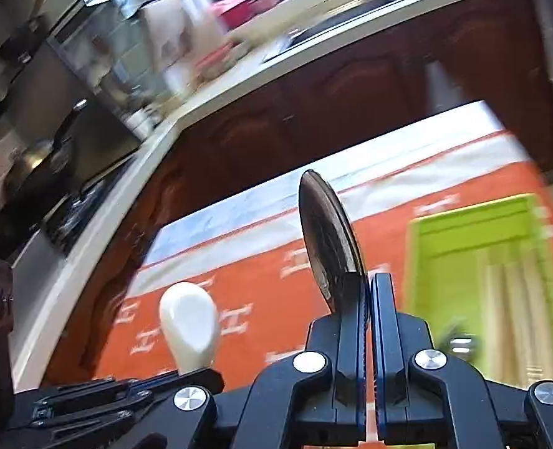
Which is farther away in this picture, point <325, 84> or point <187, 69>? Answer in JSON.
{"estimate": "point <187, 69>"}

Looking at this photo, would you say point <149, 30> is nearer to the camera than the large metal spoon at pixel <324, 234>? Answer in JSON.
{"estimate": false}

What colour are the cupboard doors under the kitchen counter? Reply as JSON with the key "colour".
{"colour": "brown"}

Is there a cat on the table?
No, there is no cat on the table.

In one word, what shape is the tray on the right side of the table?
Rectangular

